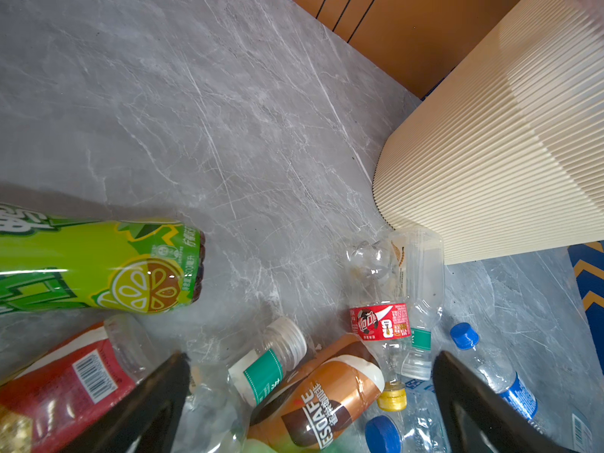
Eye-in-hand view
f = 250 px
For a grab at the centre of this view, which way would the grab be too far relative to the cream slatted bin seen at [527, 157], left or right?
Answer:
left
Suppose another picture is butted against this photo's left edge. Is the cream slatted bin seen at [527, 157] nearer that shared border than the opposite edge?
Answer:
no
Leaving out the nearer of the red-labelled bottle seen at [57, 384] and the brown-labelled bottle seen at [332, 395] to the camera, is the red-labelled bottle seen at [57, 384] the one left?
Answer:
no
If you sort the brown-labelled bottle seen at [332, 395] and the yellow-green labelled bottle seen at [76, 262] by x ascending, which is at index 0, the yellow-green labelled bottle seen at [76, 262] or the brown-labelled bottle seen at [332, 395]?
Answer:
the yellow-green labelled bottle
If the picture were rotated 270 degrees clockwise, would the red-labelled bottle seen at [57, 384] appear below or above the brown-labelled bottle seen at [332, 395]?
Answer:
below
